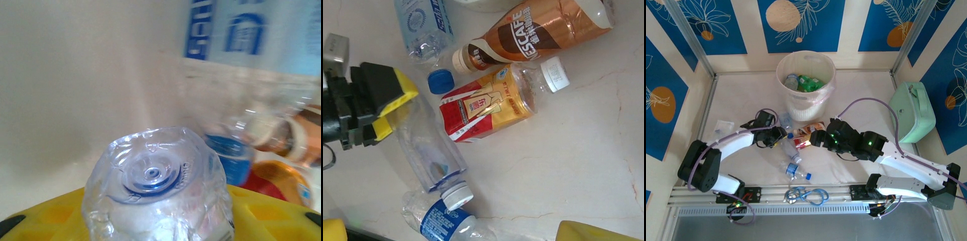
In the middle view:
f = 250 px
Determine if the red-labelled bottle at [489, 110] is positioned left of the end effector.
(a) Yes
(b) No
(b) No
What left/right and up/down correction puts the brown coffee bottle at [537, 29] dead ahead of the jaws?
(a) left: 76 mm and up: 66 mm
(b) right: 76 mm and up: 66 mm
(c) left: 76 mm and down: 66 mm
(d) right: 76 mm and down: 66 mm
(b) right: 76 mm and up: 66 mm
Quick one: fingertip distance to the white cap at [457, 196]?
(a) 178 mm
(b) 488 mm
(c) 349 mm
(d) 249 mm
(a) 178 mm
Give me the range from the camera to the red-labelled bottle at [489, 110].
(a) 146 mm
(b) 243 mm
(b) 243 mm
